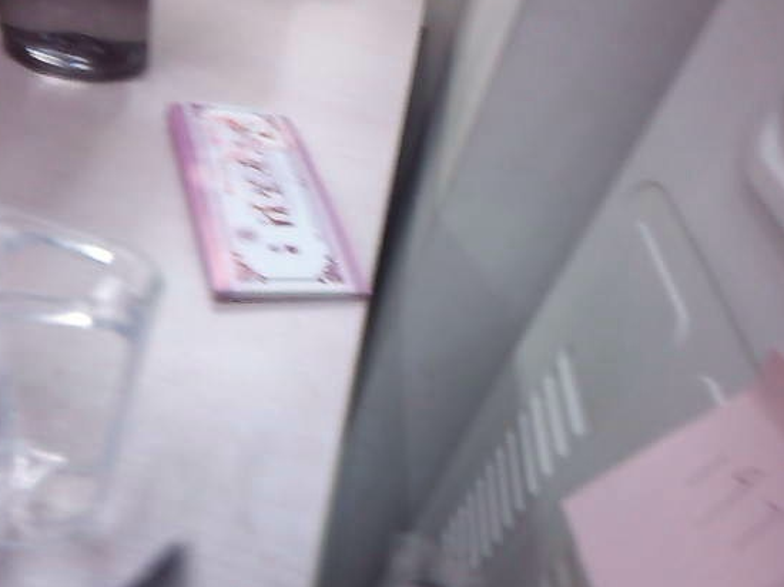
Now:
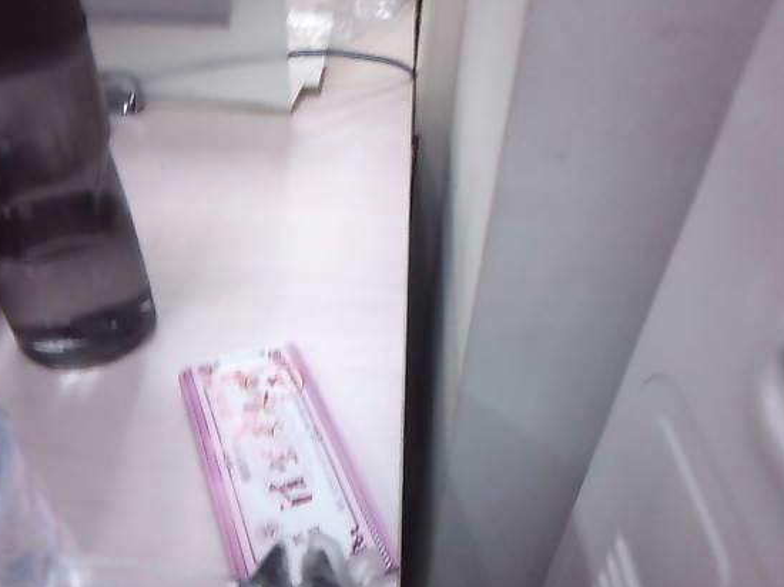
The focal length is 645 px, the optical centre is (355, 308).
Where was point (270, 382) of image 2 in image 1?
[261, 134]
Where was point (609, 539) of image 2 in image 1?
[550, 358]
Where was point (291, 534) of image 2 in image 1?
[269, 243]
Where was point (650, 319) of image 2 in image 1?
[649, 133]
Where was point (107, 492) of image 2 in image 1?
[79, 172]
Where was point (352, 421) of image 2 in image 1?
[337, 189]
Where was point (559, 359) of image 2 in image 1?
[539, 194]
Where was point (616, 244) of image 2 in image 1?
[630, 68]
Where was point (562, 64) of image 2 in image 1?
out of view
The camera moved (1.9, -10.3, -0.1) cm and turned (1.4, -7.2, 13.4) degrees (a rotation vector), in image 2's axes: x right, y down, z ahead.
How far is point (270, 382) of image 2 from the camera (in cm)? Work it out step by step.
Match in image 1: (261, 134)
Lens distortion: small
Without the rotation = (261, 134) rotated by (-1.4, 7.2, -13.4) degrees = (307, 170)
Shift in y = 170 − 382 = -212 px
Pixels from centre = 170 − 308 = -138 px
Depth = (focal length × move down − pixels from centre × move ahead) ÷ shift = (645 × (-10.3) − (-138) × (-0.1)) ÷ (-212) = (-6643.5 − 13.8) ÷ (-212) = -6657.3 ÷ (-212) = 31.4 cm
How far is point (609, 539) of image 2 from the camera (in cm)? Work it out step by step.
Match in image 1: (550, 358)
Lens distortion: small
Without the rotation = (550, 358) rotated by (-1.4, 7.2, -13.4) degrees = (651, 318)
Shift in y = 318 − 539 = -221 px
Pixels from centre = 318 − 308 = 10 px
Depth = (focal length × move down − pixels from centre × move ahead) ÷ shift = (645 × (-10.3) − 10 × (-0.1)) ÷ (-221) = (-6643.5 − (-1)) ÷ (-221) = -6642.5 ÷ (-221) = 30.1 cm
